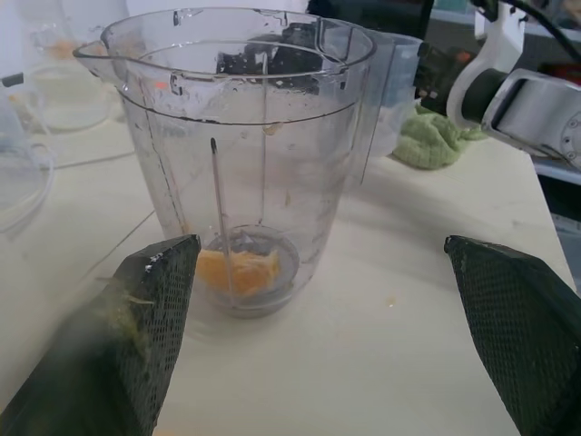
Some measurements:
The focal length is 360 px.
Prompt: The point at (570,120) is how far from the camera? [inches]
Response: 10.2 inches

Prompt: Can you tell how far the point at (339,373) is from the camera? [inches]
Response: 8.7 inches

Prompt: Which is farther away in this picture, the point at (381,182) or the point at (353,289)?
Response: The point at (381,182)

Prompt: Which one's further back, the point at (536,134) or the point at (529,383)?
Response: The point at (536,134)

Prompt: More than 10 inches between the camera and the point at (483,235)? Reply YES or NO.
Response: YES

